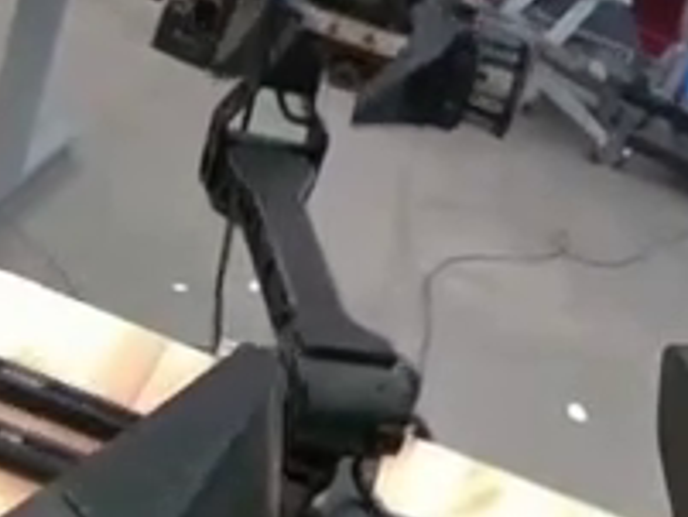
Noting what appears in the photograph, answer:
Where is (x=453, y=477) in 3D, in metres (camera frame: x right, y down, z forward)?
(0.083, 0.164, 0.840)

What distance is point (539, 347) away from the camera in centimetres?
285.2

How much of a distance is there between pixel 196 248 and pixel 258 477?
258.4cm

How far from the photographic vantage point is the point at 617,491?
2.46 m

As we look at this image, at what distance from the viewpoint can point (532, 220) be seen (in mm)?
3436

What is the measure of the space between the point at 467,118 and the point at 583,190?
3.32 m

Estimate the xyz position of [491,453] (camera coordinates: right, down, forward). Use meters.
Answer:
(0.322, 0.422, 2.419)

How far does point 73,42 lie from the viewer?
3.29 meters

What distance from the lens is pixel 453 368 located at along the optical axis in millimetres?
2623

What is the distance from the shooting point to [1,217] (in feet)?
8.07

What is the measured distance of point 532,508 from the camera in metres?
0.84

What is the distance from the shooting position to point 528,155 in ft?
12.75

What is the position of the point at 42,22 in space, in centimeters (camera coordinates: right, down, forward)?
(-62.2, -49.0, 229.4)

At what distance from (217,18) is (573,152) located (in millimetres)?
3603

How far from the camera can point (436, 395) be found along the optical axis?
252.4 centimetres
